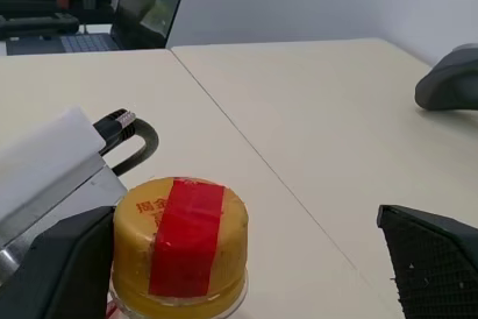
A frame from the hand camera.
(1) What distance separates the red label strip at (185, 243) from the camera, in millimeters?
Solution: About 88 mm.
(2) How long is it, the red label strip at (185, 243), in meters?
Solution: About 0.026 m.
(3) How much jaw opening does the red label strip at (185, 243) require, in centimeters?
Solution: I'd estimate 1.2 cm.
